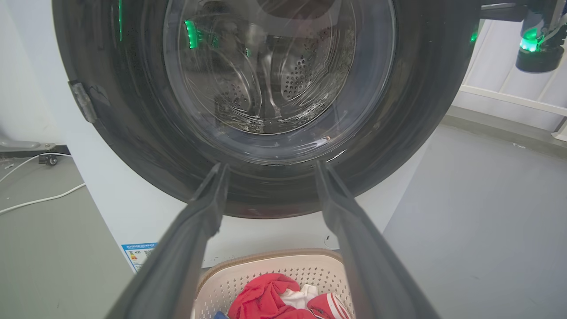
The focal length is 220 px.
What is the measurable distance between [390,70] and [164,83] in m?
0.31

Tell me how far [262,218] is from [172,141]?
19.5 cm

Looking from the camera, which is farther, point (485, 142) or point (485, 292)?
point (485, 142)

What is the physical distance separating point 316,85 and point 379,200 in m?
0.30

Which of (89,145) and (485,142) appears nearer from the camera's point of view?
(89,145)

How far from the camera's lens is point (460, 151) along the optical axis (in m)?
1.13

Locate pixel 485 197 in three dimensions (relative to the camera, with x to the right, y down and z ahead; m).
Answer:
(0.814, 0.172, 0.825)

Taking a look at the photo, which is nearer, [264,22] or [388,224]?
[264,22]

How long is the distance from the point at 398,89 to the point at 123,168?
42.5 centimetres

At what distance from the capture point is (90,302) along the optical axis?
0.45 meters

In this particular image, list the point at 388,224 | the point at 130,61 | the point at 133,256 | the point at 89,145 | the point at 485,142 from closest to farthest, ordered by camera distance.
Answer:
the point at 130,61, the point at 89,145, the point at 133,256, the point at 388,224, the point at 485,142

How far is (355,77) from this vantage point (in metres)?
0.34

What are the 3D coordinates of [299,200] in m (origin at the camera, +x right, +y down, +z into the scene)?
(0.031, 0.079, 0.368)

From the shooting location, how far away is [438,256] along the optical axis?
603 mm

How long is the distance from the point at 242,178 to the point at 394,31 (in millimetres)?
299

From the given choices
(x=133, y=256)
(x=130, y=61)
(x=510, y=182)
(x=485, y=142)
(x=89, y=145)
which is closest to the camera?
(x=130, y=61)

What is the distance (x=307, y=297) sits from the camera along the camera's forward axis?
17.53 inches

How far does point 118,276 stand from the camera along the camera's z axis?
0.50m

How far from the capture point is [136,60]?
24.3cm

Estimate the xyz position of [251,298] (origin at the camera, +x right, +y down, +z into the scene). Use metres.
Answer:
(-0.056, 0.275, 0.409)

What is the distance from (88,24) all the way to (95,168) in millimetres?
205

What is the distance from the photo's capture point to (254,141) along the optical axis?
0.37 metres

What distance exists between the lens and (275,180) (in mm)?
357
